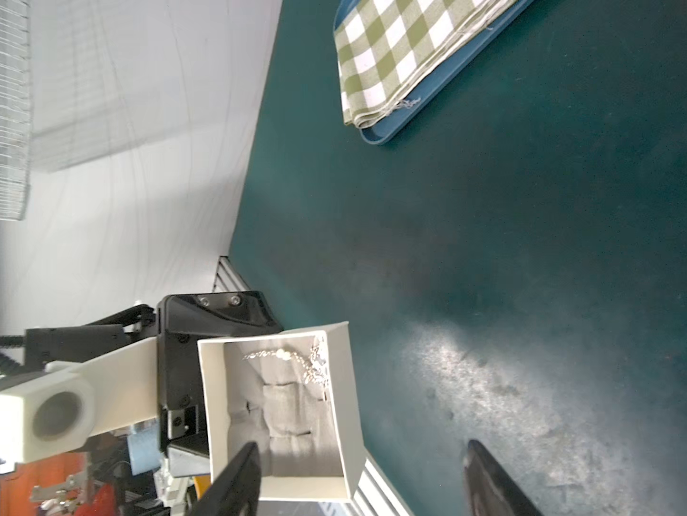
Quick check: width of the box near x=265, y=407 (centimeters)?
Close to 7.9cm.

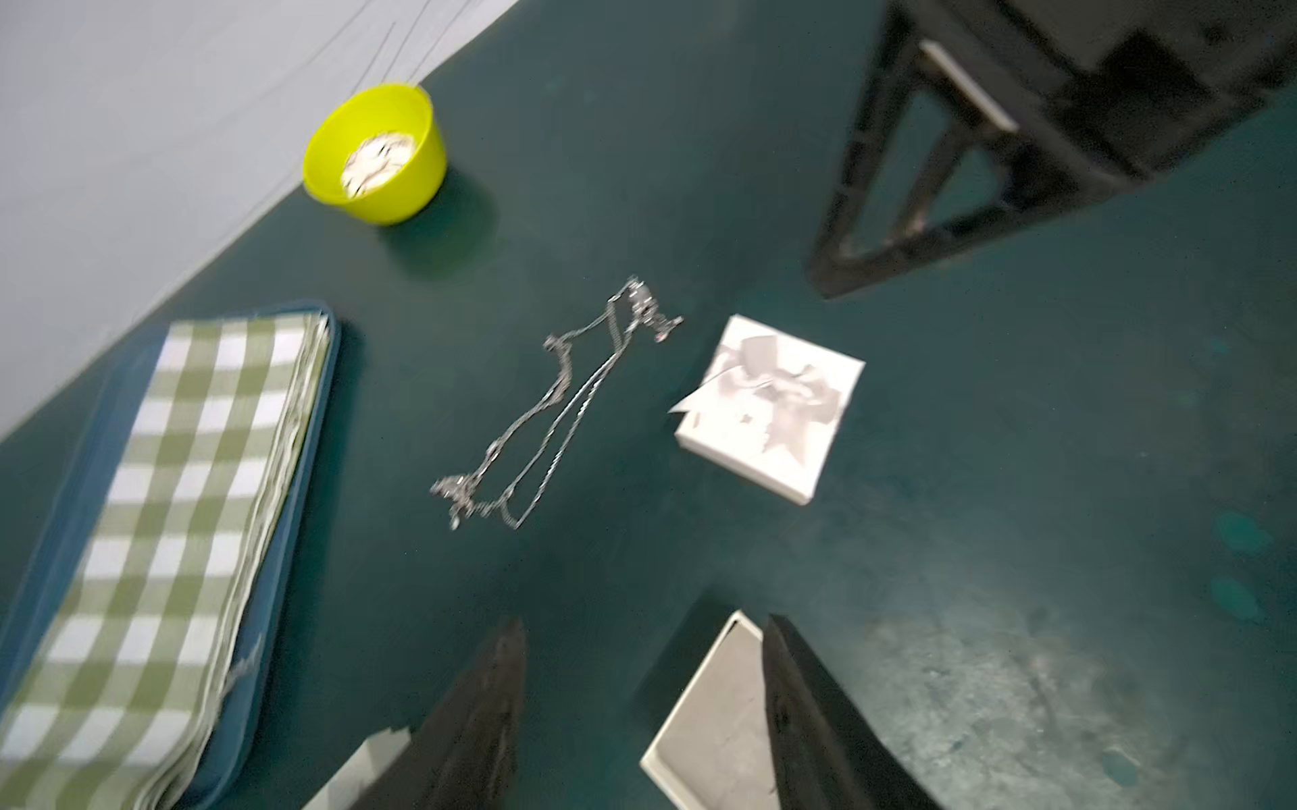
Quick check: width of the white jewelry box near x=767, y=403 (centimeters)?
Close to 7.3cm.

